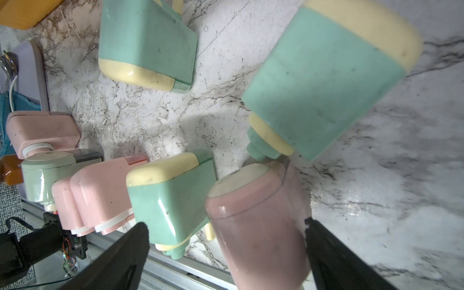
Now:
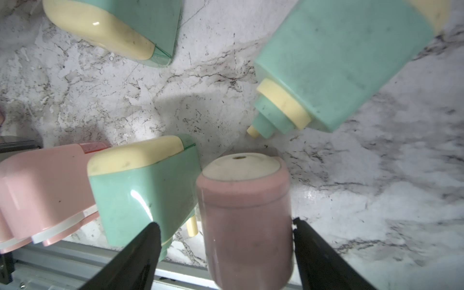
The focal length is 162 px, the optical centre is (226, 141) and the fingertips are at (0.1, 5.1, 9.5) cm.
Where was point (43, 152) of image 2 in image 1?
[102, 164]
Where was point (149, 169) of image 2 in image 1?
[167, 184]
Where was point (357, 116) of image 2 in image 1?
[372, 132]
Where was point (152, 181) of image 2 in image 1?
[169, 193]
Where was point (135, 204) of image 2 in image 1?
[157, 211]
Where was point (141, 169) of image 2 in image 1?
[160, 184]
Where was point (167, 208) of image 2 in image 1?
[182, 215]
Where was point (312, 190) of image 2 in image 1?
[324, 207]
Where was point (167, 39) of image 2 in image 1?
[185, 71]
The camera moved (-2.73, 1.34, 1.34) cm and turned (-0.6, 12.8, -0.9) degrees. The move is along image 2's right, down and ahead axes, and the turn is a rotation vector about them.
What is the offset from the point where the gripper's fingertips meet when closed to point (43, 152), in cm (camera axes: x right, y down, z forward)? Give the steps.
Same point in image 1: (102, 164)
Lens distortion: small, but non-square pixels can throw off triangulation
Depth ~ 14.4 cm
Right of the camera = (x - centre x) * depth / focal length = (43 - 226) * 14.4 / 162 = -16.3 cm
Down from the camera = (y - centre y) * depth / focal length = (152 - 141) * 14.4 / 162 = 1.0 cm
From the fingertips = (right, down, depth) - fingertips = (-16.3, 1.0, 14.4) - (0.1, 5.1, 9.5) = (-16.4, -4.1, 4.9) cm
If I closed now, would that point be between the fingertips? no
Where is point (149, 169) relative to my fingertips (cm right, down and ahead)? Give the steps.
Same point in image 1: (167, 184)
Lens distortion: small
Corrected for the turn = (167, 184) rotated by (0.6, -12.8, 0.9) degrees = (121, 186)
Parallax in x = 121 - 149 = -28 px
Pixels from centre = 121 - 226 = -105 px
Depth = (focal length * move right - pixels from centre * move ahead) / parallax = (162 * (-2.73) - (-105) * 1.34) / (-28) = (-442.26 - (-140.7)) / (-28) = -301.56 / (-28) = 10.8 cm
Right of the camera = (x - centre x) * depth / focal length = (149 - 226) * 10.8 / 162 = -5.1 cm
Down from the camera = (y - centre y) * depth / focal length = (169 - 141) * 10.8 / 162 = 1.9 cm
From the fingertips = (right, down, depth) - fingertips = (-5.1, 1.9, 10.8) - (0.1, 5.1, 9.5) = (-5.2, -3.2, 1.3) cm
If I closed now, would that point be between the fingertips? no
